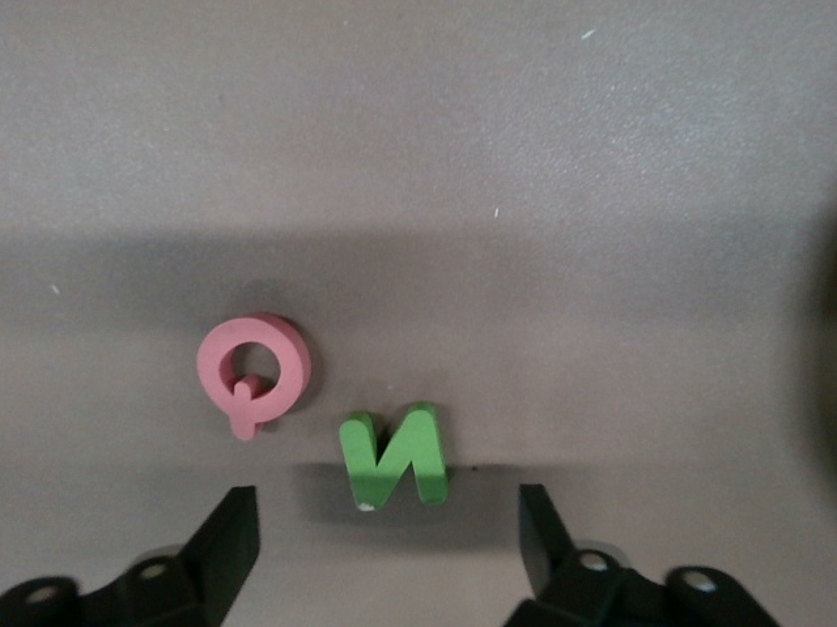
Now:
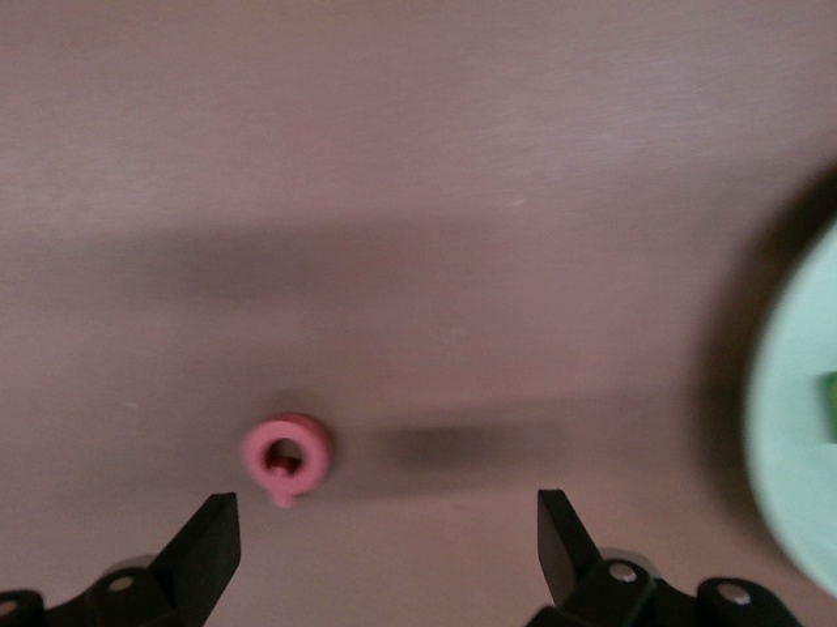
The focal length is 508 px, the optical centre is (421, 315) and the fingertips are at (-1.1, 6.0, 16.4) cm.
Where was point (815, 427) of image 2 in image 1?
out of view
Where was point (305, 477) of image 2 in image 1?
[275, 400]
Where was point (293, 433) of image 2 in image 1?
[266, 337]
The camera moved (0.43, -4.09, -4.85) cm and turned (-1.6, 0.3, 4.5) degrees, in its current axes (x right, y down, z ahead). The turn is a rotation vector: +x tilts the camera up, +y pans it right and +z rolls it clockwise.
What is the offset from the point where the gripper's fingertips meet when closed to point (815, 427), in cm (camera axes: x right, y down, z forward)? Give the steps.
Same point in image 1: out of view, so can't triangulate
Depth ≈ 19.3 cm
Right of the camera ≈ 15.2 cm
Down from the camera ≈ 4.3 cm
From the fingertips = (right, down, depth) − fingertips = (15.2, 4.3, 19.3) − (-1.1, 6.0, 16.4) = (16.3, -1.7, 2.9) cm
Would closing now pinch that exact spot? no
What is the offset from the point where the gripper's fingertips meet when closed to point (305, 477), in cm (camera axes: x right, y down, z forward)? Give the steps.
Same point in image 1: (275, 400)
Lens distortion: small
Corrected for the turn = (275, 400) rotated by (1.6, -0.3, -4.5) degrees = (279, 397)
Parallax in y = 397 − 477 = -80 px
Pixels from centre = 397 − 315 = 82 px
Depth = (focal length × move down − pixels from centre × move ahead) / parallax = (508 × (-4.09) − 82 × (-4.85)) / (-80) = (-2077.72 − (-397.7)) / (-80) = -1680.02 / (-80) = 21.0 cm
Right of the camera = (x − centre x) × depth / focal length = (305 − 421) × 21.0 / 508 = -4.8 cm
Down from the camera = (y − centre y) × depth / focal length = (477 − 315) × 21.0 / 508 = 6.7 cm
From the fingertips = (right, down, depth) − fingertips = (-4.8, 6.7, 21.0) − (-1.1, 6.0, 16.4) = (-3.7, 0.7, 4.6) cm
Would closing now pinch that exact spot? no
